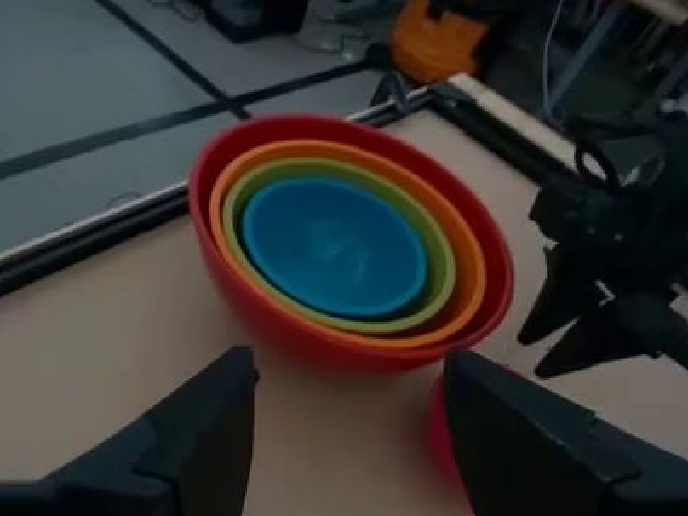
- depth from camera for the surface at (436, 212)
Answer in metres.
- 0.503 metres, roughly.
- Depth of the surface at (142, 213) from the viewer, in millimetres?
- I'd estimate 494 millimetres.
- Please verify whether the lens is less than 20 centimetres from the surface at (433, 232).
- No
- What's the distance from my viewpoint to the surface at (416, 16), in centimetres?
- 274.5 centimetres or so.
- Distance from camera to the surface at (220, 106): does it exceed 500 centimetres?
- No
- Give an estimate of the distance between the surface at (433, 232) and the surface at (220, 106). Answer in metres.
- approx 2.017 metres
